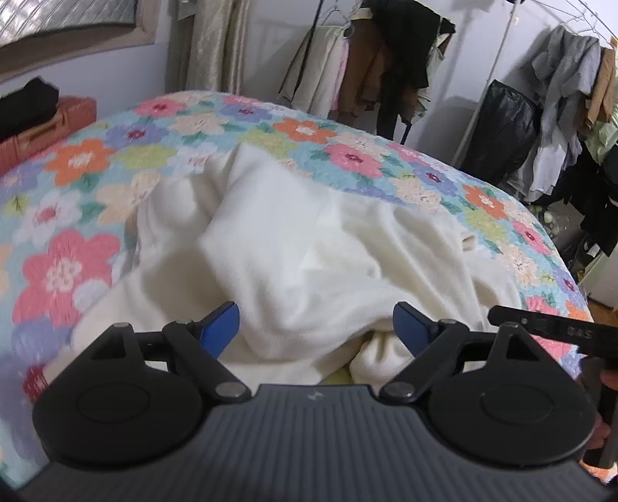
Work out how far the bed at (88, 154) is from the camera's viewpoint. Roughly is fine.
It's 0.46 m away.
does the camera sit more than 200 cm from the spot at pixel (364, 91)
No
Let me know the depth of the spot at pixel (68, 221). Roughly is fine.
Its depth is about 0.32 m.
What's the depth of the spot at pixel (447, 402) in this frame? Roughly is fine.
About 0.05 m.
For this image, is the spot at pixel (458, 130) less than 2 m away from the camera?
Yes
